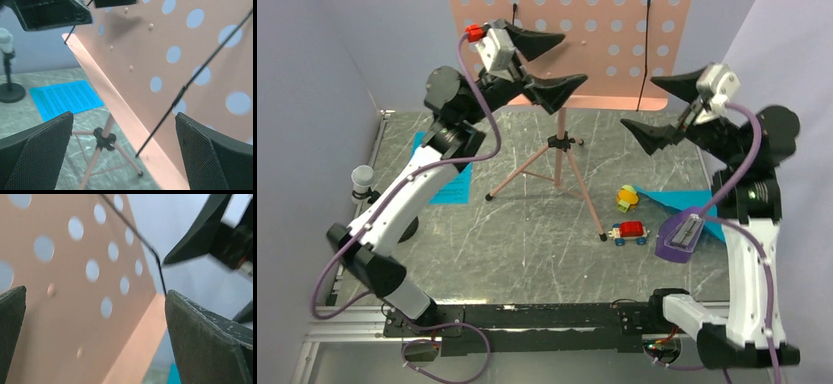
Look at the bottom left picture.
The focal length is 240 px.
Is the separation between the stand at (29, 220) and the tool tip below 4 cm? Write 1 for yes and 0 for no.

0

